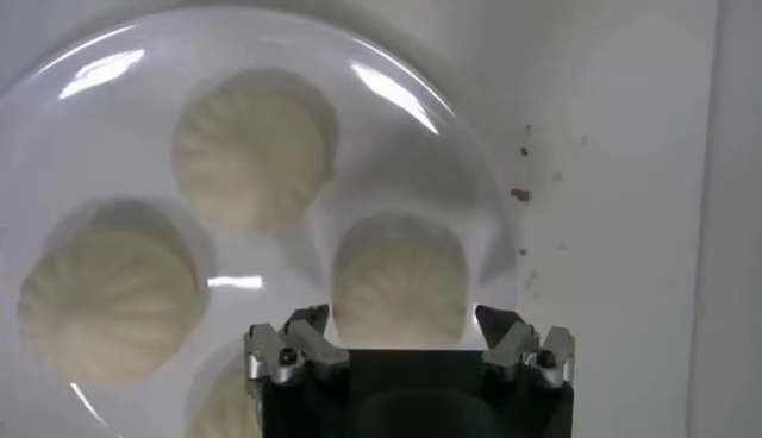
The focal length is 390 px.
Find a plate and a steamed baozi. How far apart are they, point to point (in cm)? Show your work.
Plate: pixel (91, 111), depth ≈ 20.2 cm
Steamed baozi: pixel (110, 302), depth ≈ 19.9 cm
Offset in the image plane ≈ 10.0 cm
Depth offset = 20.2 − 19.9 = 0.3 cm
Distance = √(offset in the image plane² + depth offset²) = √(10.0² + 0.3²) = 10.0 cm
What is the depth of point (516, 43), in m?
0.258
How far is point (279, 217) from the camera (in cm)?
22.3
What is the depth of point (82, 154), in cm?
20.4
